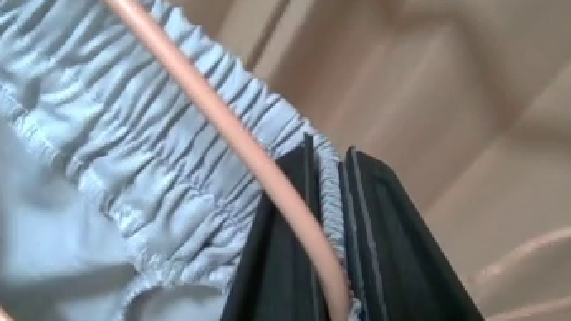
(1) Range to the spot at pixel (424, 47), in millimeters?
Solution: 582 mm.
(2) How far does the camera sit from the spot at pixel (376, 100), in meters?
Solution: 0.645 m.
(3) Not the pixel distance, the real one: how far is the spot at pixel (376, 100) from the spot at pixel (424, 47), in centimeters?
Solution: 8.9 cm.
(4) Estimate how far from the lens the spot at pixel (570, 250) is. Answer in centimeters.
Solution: 56.2 cm.
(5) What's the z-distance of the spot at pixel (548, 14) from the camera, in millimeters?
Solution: 486 mm.
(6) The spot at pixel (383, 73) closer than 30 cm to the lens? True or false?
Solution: False.
